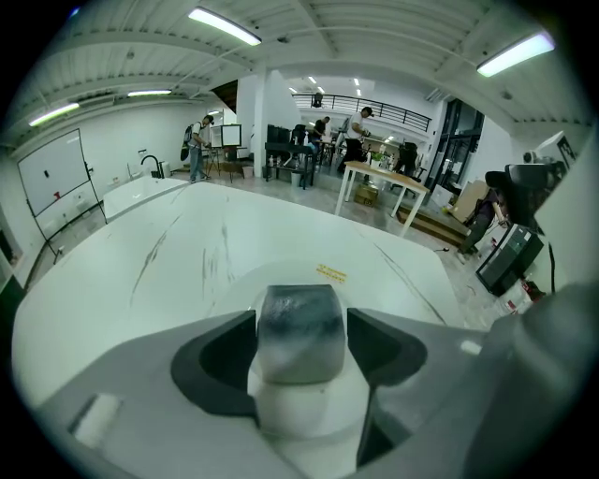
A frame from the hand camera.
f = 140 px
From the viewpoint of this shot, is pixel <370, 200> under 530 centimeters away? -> yes
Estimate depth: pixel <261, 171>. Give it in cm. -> 338.2 centimeters
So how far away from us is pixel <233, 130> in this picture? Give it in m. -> 2.305 meters
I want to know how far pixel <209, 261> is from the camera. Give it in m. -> 0.164 meters
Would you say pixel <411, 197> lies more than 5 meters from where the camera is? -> no
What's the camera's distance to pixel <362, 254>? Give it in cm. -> 20.9 centimeters
